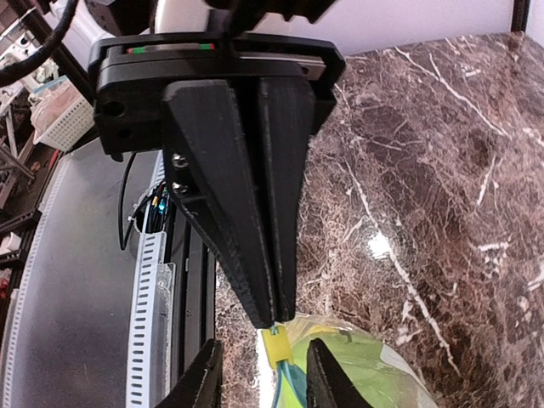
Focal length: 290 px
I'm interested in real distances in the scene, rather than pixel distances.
Q: What's the as-the-crow-flies distance from the spot at (x=483, y=116) to the spot at (x=139, y=82)? Tell me briefly.
A: roughly 443 millimeters
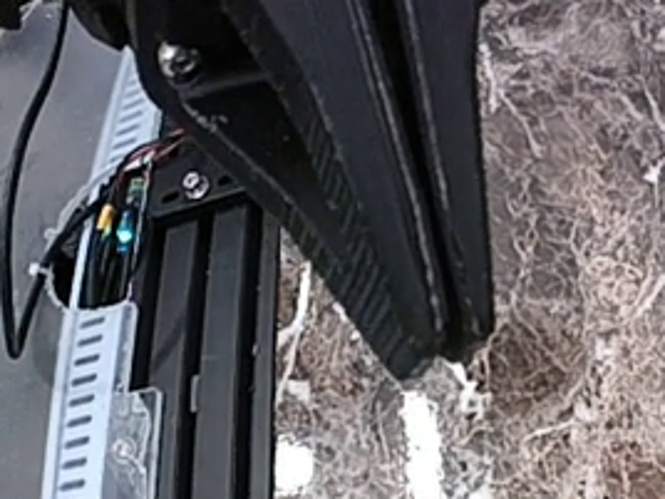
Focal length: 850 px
Q: What's the as-the-crow-flies distance from the spot at (x=279, y=68) to the spot at (x=346, y=155)? Tell me briefly.
A: roughly 14 millimeters
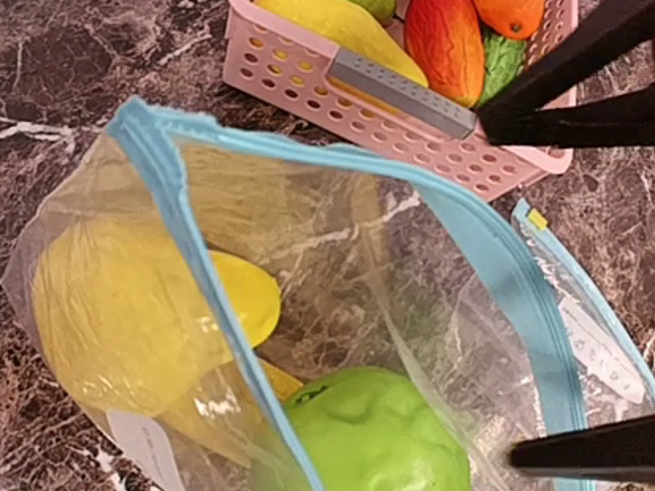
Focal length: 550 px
Q: What's the as-the-crow-flies distance from the spot at (x=108, y=2) to the spot at (x=62, y=64)? Tell me briefly.
A: roughly 59 millimeters
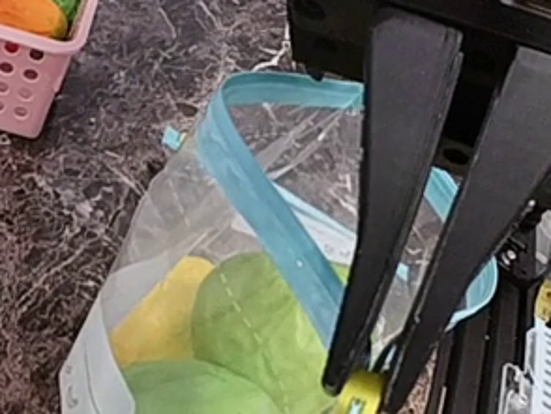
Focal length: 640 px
Q: What's the as-the-crow-flies distance from the spot at (x=57, y=411) to the spot at (x=428, y=126)? Tell me briefly.
A: roughly 236 millimeters
